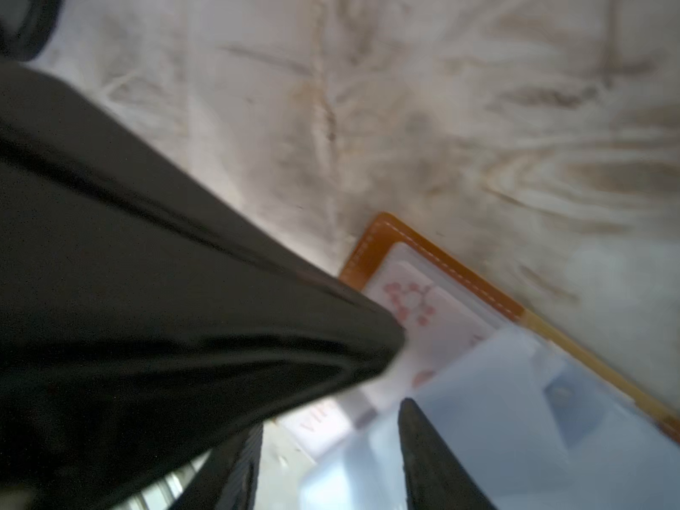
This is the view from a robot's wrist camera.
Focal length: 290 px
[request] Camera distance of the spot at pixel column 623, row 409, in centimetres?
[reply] It's roughly 8.7 cm from the lens.
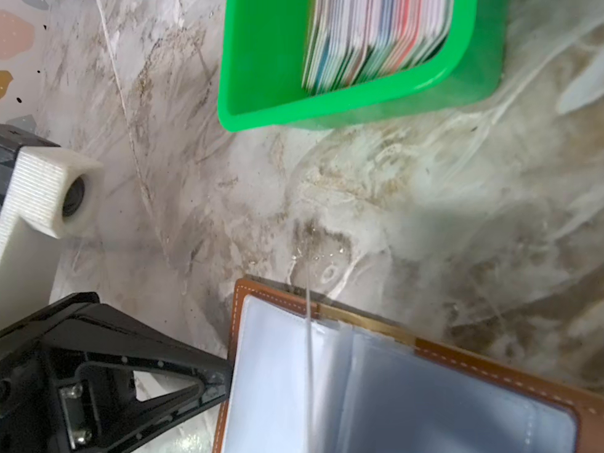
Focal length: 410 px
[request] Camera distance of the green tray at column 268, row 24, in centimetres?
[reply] It's roughly 16.4 cm from the lens.
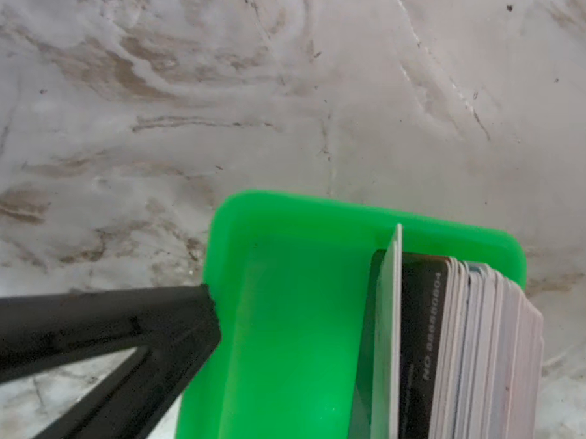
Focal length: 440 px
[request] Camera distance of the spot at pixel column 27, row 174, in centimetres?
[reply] It's roughly 19.7 cm from the lens.
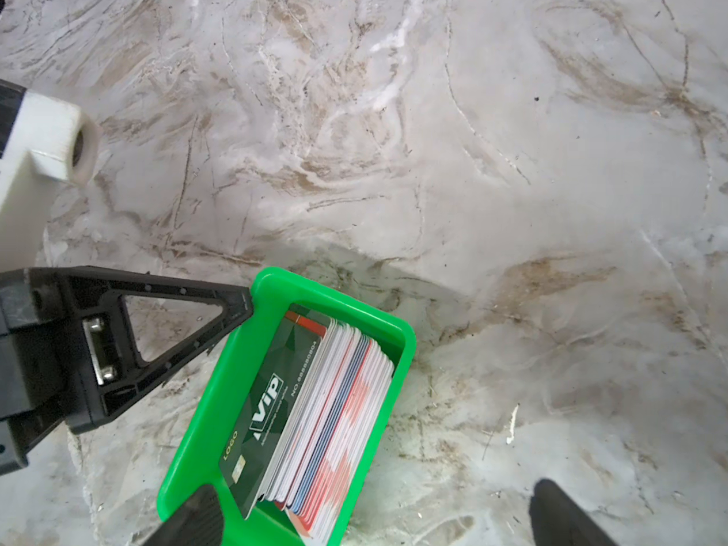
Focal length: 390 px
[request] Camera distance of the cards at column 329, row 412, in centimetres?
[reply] It's roughly 18.1 cm from the lens.
